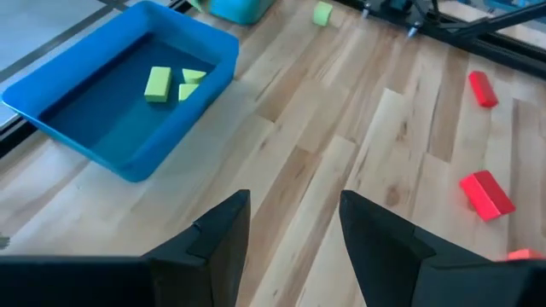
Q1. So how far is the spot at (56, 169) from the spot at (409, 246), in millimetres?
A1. Approx. 423 millimetres.

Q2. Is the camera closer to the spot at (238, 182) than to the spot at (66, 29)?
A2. Yes.

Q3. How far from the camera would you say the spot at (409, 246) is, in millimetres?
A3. Approx. 64 millimetres.

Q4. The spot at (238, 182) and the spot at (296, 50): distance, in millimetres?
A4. Approx. 287 millimetres.

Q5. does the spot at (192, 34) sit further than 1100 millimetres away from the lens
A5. No.

